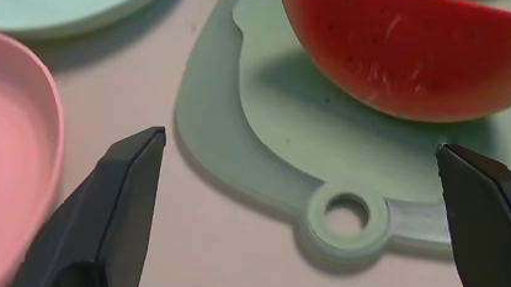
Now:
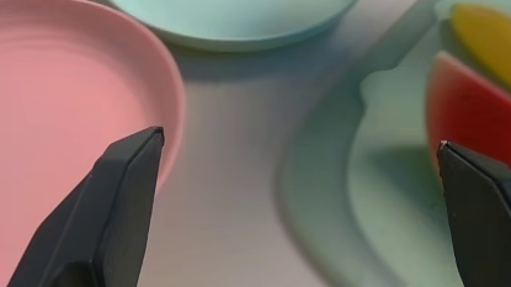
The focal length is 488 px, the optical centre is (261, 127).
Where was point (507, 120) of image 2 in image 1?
out of view
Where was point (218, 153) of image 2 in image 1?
[113, 127]
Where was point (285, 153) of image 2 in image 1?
[177, 103]
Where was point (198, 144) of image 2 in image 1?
[92, 126]
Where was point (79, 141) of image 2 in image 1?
out of view
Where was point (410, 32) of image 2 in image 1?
out of view
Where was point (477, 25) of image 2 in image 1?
out of view
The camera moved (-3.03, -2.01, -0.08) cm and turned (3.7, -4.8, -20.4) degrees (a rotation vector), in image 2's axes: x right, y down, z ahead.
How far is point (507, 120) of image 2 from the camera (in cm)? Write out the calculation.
Same point in image 1: out of view, so can't triangulate
Estimated depth ≈ 18.5 cm
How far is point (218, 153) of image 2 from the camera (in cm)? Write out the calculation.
Same point in image 1: (113, 127)
Lens distortion: small
With the camera's turn undone = (113, 127) rotated by (-3.7, 4.8, 20.4) degrees = (159, 114)
Shift in x = 159 − 218 = -59 px
Pixels from centre = 159 − 261 = -102 px
Depth = (focal length × move right − pixels from centre × move ahead) ÷ shift = (488 × (-3.03) − (-102) × (-0.08)) ÷ (-59) = (-1478.64 − 8.16) ÷ (-59) = -1486.8 ÷ (-59) = 25.2 cm
